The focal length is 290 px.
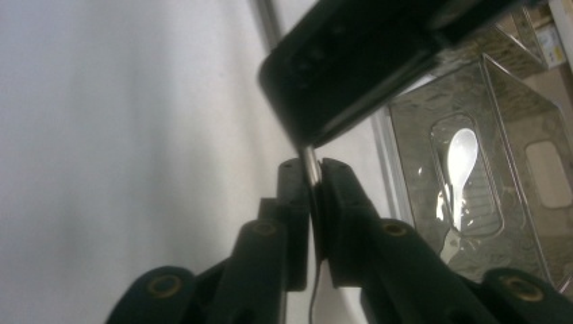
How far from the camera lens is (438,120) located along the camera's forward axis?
213 millimetres

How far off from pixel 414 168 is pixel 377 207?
0.05m

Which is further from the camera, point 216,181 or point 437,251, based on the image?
point 437,251

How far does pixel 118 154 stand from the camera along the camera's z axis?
0.378 feet

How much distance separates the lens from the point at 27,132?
100 mm

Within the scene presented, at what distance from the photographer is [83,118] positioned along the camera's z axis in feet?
0.36

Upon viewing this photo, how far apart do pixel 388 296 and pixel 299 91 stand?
49 mm

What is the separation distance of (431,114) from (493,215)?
8.0 centimetres

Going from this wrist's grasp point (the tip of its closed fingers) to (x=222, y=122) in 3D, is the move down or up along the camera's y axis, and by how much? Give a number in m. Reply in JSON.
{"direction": "up", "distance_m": 0.027}

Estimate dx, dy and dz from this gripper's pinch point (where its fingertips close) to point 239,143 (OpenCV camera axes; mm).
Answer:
(-33, -16, 39)

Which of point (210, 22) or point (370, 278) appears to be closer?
point (370, 278)

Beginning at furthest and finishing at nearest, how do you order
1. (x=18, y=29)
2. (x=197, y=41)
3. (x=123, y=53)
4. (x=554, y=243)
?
(x=554, y=243) > (x=197, y=41) > (x=123, y=53) > (x=18, y=29)

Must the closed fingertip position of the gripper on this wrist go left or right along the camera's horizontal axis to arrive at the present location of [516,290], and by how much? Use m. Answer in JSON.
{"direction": "right", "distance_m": 0.032}

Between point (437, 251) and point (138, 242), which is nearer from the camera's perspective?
point (138, 242)

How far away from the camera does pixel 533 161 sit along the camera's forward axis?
370mm

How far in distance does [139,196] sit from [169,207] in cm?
1.2

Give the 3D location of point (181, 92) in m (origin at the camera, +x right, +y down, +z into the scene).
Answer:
(-0.049, -0.033, 0.138)

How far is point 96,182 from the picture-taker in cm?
10.8

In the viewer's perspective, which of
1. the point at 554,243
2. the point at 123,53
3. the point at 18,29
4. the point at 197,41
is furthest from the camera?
the point at 554,243

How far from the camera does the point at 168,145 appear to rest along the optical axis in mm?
128

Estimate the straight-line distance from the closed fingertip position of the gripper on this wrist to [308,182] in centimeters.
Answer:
2.6

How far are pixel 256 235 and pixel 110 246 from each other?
0.237 ft

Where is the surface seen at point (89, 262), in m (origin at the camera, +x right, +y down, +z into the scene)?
(-0.068, 0.035, 0.101)

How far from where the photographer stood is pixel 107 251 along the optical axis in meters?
0.10

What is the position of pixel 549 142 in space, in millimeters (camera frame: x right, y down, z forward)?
(323, -24, 358)

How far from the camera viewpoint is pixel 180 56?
5.61 inches

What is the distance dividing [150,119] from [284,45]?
0.08 m
